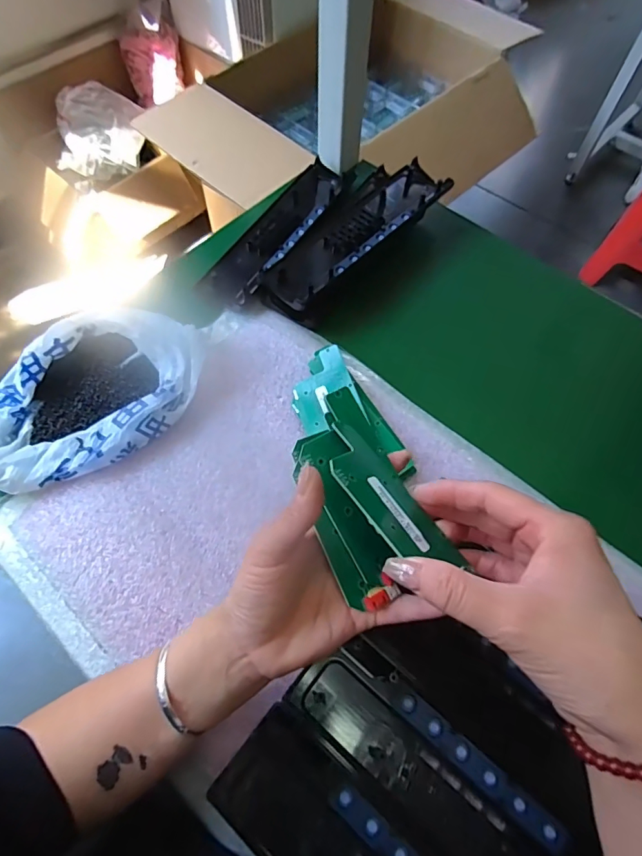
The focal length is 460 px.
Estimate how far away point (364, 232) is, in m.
0.49
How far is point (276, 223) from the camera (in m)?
0.51
